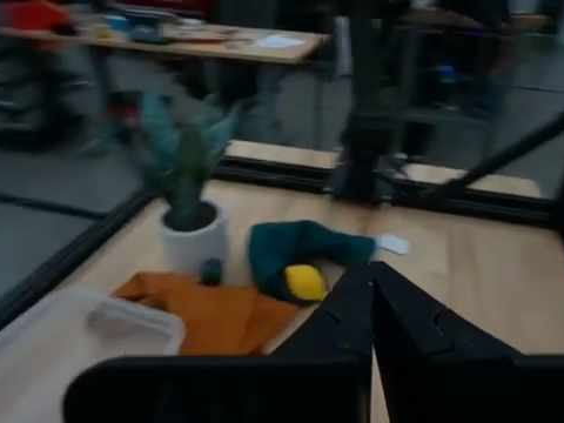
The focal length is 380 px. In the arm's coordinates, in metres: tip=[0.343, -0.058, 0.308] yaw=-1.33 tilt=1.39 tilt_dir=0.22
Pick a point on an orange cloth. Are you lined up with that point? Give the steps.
Orange cloth: pixel (234, 317)
Spot straight below the gripper: below the picture
Error right in the picture ≈ -0.101 m
Error up in the picture ≈ 0.229 m
Picture right, in the arm's axes = (cos(yaw), sin(yaw)) = (cos(-1.33), sin(-1.33)) = (0.238, -0.971)
Picture up, in the arm's axes = (-sin(yaw), cos(yaw)) = (0.971, 0.238)
Move = error right · picture right + error up · picture up = -0.101 · (0.238, -0.971) + 0.229 · (0.971, 0.238) = (0.198, 0.153) m
New position = tip + move = (0.343, -0.058) + (0.198, 0.153) = (0.541, 0.095) m
Distance to move = √(0.198² + 0.153²) = 0.250 m
Lined up (within 0.02 m)? 0.250 ≥ 0.02, so no
